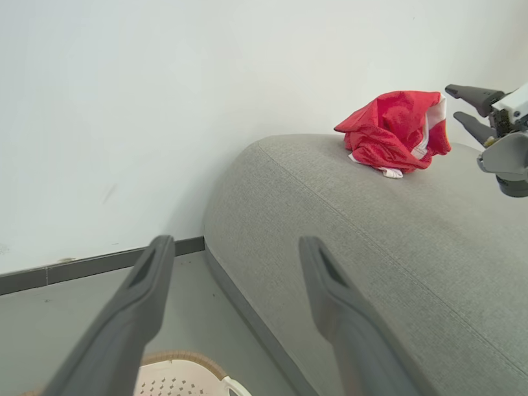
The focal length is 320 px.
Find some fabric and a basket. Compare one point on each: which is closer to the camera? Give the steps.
Fabric: pixel (394, 132), depth ≈ 46.5 cm
Basket: pixel (183, 383), depth ≈ 39.0 cm
Depths: 39.0 < 46.5
Closer to the camera: basket
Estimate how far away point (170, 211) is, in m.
0.623
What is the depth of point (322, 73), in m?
0.603
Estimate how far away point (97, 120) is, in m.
0.431
